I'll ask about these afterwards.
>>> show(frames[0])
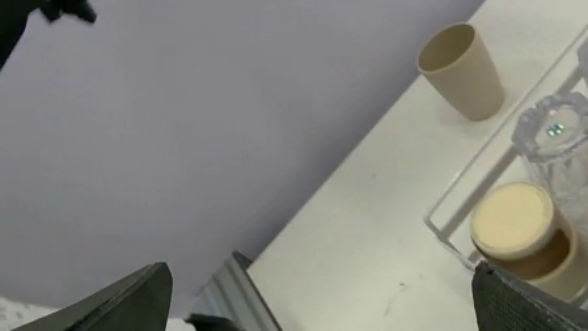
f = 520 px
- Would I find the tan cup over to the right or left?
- Right
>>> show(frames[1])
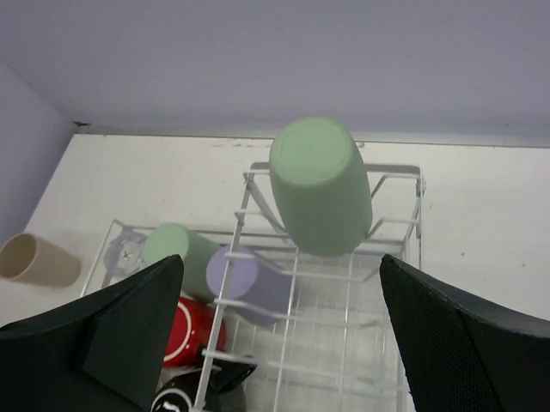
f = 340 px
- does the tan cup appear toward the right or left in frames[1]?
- Left
